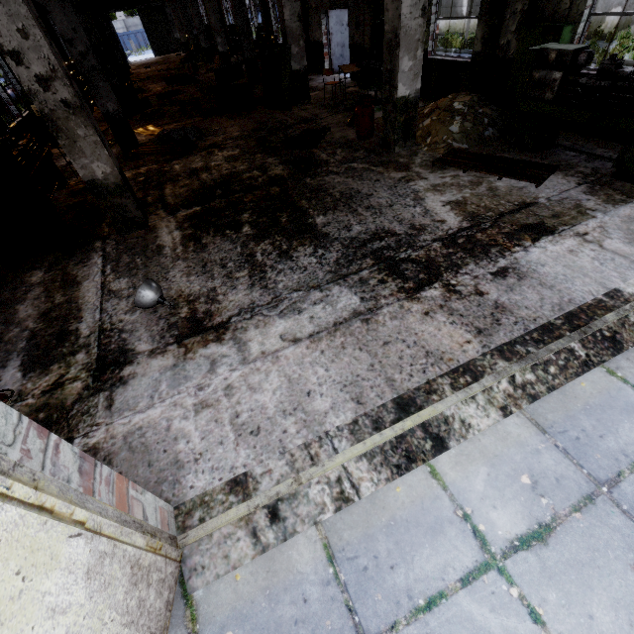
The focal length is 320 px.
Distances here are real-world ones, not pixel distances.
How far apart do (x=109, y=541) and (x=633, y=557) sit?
319 cm

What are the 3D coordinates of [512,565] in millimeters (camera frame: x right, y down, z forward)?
(1304, 1654, 2113)

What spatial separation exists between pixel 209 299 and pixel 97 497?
9.44 feet

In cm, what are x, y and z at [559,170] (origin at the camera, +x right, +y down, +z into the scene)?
(429, -259, 562)

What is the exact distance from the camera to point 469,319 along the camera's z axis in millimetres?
3504

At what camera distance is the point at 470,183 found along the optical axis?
569cm

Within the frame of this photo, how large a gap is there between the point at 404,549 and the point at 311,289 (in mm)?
2874

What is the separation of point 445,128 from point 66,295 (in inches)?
317

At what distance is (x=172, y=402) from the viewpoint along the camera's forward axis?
3.22 meters

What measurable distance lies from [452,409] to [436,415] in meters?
0.16

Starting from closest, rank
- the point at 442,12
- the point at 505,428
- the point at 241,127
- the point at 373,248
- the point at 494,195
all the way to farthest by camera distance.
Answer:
the point at 505,428 → the point at 373,248 → the point at 494,195 → the point at 241,127 → the point at 442,12

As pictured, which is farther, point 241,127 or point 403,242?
point 241,127

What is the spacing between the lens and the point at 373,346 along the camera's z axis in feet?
11.2

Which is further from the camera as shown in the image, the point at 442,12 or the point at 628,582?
the point at 442,12

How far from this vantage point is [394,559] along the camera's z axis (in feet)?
7.25

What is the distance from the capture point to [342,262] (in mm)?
4527

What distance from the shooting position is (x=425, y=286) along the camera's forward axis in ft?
13.0

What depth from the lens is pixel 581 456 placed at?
252 centimetres

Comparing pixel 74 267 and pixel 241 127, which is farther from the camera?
pixel 241 127

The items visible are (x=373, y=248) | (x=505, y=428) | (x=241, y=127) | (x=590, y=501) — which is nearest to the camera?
(x=590, y=501)

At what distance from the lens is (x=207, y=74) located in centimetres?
1992

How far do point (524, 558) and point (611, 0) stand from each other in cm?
2027

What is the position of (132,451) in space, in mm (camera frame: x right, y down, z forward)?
(-1694, 1231, 2906)
